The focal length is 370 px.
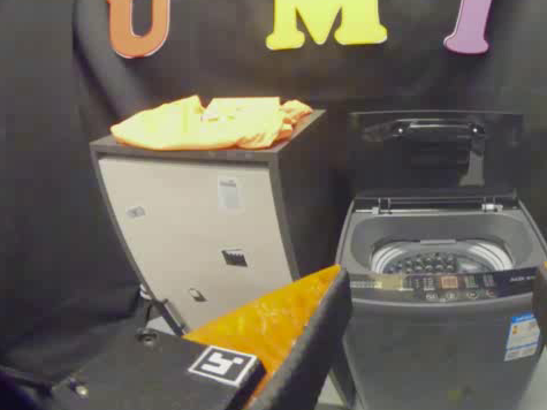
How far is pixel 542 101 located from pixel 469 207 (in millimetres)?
540

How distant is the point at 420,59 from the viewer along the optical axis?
92.6 centimetres

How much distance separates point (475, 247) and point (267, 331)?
2.388 ft

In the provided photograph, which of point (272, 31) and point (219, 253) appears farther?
point (272, 31)

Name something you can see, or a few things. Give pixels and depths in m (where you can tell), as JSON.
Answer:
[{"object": "pale cabinet", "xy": [198, 250], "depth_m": 0.725}, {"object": "tub", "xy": [433, 250], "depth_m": 0.745}, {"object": "small dark top-loading washer", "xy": [439, 332]}, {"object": "yellow-orange garment", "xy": [214, 123], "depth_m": 0.621}]

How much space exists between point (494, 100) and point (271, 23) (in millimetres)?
745

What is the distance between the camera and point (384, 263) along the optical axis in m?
0.747

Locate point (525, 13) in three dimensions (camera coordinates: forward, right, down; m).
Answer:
(0.748, 0.690, -0.640)

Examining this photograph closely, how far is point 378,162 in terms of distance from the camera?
75.8 cm

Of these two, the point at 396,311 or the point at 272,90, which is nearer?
the point at 396,311

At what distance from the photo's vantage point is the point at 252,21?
1.019m

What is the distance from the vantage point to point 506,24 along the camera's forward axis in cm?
79.0

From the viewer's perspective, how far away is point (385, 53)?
0.948m

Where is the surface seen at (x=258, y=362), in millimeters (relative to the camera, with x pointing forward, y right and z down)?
(95, -10, 50)

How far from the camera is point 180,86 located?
1.193 meters

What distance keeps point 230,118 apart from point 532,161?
931mm

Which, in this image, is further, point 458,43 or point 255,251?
point 458,43

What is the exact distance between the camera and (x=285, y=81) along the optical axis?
1076 mm
